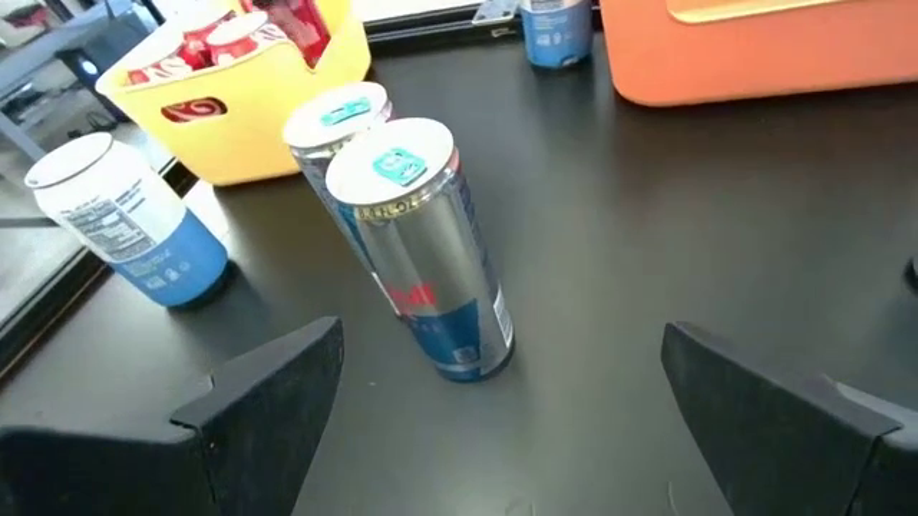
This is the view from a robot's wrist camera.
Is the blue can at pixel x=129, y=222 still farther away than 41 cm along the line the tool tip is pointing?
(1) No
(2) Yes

1

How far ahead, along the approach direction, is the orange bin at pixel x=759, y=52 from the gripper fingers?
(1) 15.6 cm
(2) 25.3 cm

2

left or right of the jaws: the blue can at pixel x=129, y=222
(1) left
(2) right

1

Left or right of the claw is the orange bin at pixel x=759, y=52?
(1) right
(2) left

1

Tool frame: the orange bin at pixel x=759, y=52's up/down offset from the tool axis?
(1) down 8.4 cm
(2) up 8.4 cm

2

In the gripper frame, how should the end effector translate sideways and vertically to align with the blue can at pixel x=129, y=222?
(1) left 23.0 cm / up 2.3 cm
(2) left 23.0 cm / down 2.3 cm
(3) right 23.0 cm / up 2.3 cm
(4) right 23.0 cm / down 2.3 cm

2

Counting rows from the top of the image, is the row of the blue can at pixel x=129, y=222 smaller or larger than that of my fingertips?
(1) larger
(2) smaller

2

